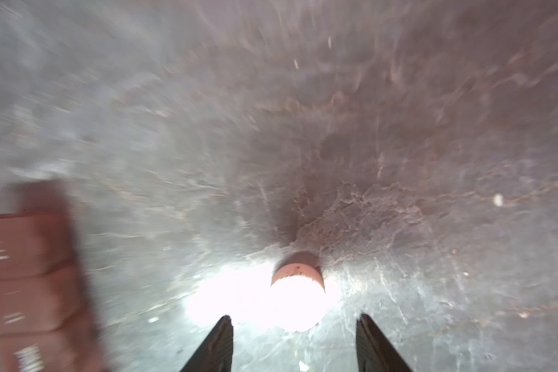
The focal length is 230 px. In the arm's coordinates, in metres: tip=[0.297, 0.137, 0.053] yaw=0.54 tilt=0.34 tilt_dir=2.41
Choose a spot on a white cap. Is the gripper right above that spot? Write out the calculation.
White cap: pixel (298, 298)
Spot straight below the gripper: (295, 291)
Error right in the picture ≈ 0.002 m
Error up in the picture ≈ -0.003 m
Picture right, in the arm's axes = (cos(yaw), sin(yaw)) = (cos(0.54), sin(0.54)) = (0.858, 0.514)
Picture up, in the arm's axes = (-sin(yaw), cos(yaw)) = (-0.514, 0.858)
Move = error right * picture right + error up * picture up = 0.002 * (0.858, 0.514) + (-0.003) * (-0.514, 0.858) = (0.003, -0.002) m
New position = tip + move = (0.297, 0.137) + (0.003, -0.002) = (0.300, 0.135) m
Length of the move = sqrt(0.003^2 + (-0.002)^2) = 0.004 m
Lined up (within 0.02 m)? 0.004 < 0.02, so yes
